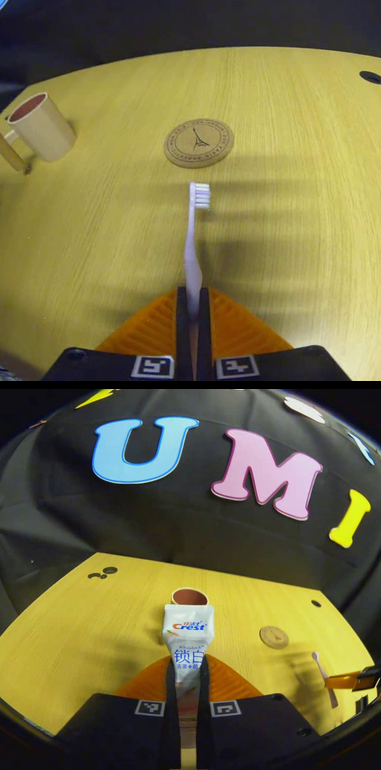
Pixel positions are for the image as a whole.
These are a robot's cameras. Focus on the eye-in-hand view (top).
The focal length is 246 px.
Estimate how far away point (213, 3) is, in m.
0.366
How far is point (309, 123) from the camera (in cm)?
31.2
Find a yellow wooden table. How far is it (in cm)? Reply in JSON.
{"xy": [343, 209], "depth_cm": 23.0}
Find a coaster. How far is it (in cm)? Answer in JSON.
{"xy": [198, 143], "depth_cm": 33.0}
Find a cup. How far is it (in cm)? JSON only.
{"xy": [41, 127], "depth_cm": 31.4}
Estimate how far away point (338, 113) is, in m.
0.312
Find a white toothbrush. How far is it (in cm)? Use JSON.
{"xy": [193, 273], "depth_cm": 14.8}
